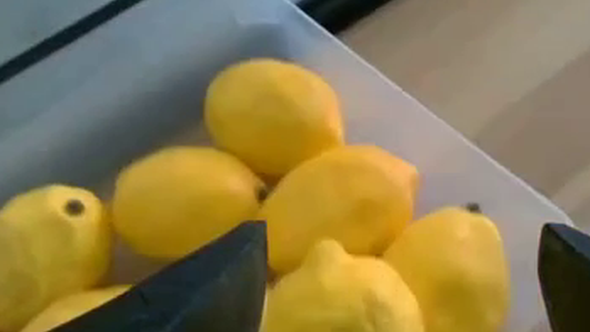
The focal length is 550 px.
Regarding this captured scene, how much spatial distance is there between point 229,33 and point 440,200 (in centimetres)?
12.1

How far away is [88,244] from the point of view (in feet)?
0.731

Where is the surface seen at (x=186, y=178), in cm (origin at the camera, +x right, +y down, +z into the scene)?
(-4.3, 0.5, 22.5)

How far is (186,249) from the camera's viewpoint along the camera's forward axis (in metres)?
0.220

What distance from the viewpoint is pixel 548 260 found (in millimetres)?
97

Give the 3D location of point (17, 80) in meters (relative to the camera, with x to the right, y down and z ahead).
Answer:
(-0.780, -0.243, 1.633)

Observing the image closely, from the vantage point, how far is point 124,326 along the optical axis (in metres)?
0.070

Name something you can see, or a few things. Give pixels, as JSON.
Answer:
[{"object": "clear basket", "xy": [313, 34]}]

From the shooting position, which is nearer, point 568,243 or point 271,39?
point 568,243

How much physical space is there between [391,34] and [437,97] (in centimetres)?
5.1

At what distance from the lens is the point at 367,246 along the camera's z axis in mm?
196

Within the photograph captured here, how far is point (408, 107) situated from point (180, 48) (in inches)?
4.52

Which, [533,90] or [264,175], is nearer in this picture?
[264,175]

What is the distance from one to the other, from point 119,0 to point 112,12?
4.7cm

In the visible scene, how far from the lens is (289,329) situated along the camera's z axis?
0.495 ft

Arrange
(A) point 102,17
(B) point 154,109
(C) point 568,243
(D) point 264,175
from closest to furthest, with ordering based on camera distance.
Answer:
(C) point 568,243 < (D) point 264,175 < (B) point 154,109 < (A) point 102,17

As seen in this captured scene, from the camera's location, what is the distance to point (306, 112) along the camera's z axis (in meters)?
0.224

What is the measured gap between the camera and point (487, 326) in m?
0.169
